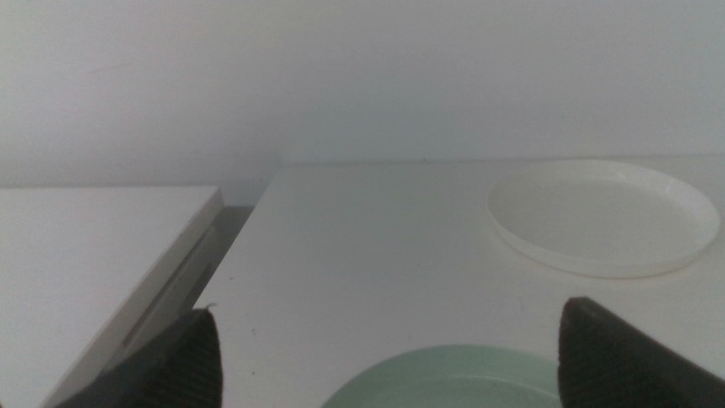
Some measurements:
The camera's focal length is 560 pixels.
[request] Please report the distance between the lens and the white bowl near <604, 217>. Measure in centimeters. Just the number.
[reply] 49.7
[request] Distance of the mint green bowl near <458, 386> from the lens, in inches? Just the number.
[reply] 13.3
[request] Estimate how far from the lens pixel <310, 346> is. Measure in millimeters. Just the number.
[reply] 384
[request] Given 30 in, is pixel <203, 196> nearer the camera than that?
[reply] yes
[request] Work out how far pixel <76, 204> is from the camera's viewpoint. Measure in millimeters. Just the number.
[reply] 609
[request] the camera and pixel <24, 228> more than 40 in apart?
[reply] no
